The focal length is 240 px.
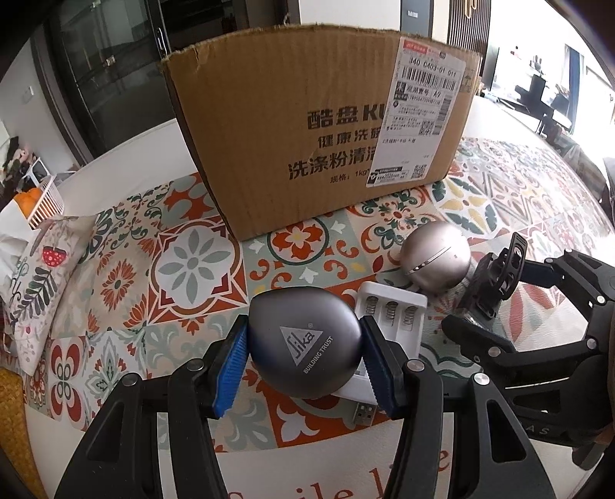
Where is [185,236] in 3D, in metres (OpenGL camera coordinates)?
(-0.114, 0.023, -0.205)

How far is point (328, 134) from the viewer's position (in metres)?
0.14

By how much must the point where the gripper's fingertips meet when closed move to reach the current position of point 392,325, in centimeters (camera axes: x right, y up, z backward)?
(5.7, -0.7, -1.0)

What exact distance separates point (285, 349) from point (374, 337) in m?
0.04

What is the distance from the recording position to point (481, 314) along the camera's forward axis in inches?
4.75

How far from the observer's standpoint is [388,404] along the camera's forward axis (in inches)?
2.62

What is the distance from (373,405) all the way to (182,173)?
1.060ft

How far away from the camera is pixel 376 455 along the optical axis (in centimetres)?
10.3

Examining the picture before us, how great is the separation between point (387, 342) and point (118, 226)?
31.4 cm

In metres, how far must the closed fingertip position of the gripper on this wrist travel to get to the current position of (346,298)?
0.04

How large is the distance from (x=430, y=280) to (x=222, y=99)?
0.17 meters

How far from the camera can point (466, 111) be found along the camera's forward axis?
145mm

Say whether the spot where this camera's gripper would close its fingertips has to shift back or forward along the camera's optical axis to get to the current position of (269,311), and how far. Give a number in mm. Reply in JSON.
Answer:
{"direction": "back", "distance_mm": 23}

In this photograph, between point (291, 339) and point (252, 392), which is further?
point (252, 392)

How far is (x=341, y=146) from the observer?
14.7 cm

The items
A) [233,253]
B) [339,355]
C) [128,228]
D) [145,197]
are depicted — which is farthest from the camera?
[145,197]

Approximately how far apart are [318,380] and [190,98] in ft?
0.49

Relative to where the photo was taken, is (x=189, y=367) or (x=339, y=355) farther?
(x=339, y=355)

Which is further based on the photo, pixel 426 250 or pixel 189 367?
pixel 426 250

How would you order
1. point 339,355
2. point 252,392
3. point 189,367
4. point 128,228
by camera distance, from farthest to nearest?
point 128,228, point 252,392, point 339,355, point 189,367

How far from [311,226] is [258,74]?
0.429ft

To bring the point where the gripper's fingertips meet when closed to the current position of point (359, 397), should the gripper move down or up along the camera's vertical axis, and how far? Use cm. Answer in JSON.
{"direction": "down", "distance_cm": 4.1}

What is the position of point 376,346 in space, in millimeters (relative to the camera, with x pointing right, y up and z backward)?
(31, -36, -93)

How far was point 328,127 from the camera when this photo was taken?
0.13 meters

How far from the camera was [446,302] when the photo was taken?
0.504 ft

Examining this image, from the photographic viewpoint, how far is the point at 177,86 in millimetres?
79

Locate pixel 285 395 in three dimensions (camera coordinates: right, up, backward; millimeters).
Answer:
(-12, -84, -130)
